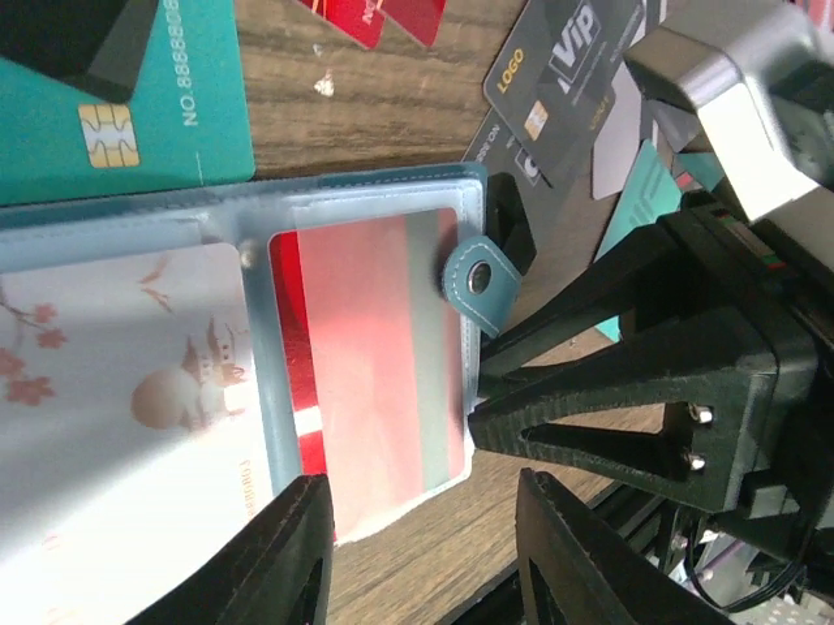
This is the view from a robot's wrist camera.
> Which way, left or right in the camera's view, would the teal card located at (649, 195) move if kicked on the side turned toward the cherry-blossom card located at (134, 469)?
right
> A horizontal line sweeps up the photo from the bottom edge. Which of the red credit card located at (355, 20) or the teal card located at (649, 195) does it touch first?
the teal card
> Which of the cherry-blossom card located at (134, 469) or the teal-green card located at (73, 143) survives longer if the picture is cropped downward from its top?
the cherry-blossom card
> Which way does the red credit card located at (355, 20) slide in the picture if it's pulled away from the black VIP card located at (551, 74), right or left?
left
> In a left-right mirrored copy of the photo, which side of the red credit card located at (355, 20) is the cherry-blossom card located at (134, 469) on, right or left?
right
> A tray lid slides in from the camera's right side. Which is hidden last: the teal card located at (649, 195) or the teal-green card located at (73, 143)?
the teal-green card
